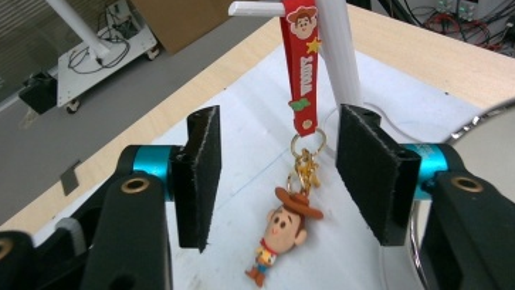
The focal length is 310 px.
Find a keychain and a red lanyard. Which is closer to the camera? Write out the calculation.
Keychain: at (284, 236), depth ≈ 22.0 cm
Red lanyard: at (300, 22), depth ≈ 16.7 cm
Depths: 16.7 < 22.0
Closer to the camera: red lanyard
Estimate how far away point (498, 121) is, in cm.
14.4
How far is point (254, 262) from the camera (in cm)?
23.7
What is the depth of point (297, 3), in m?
0.162
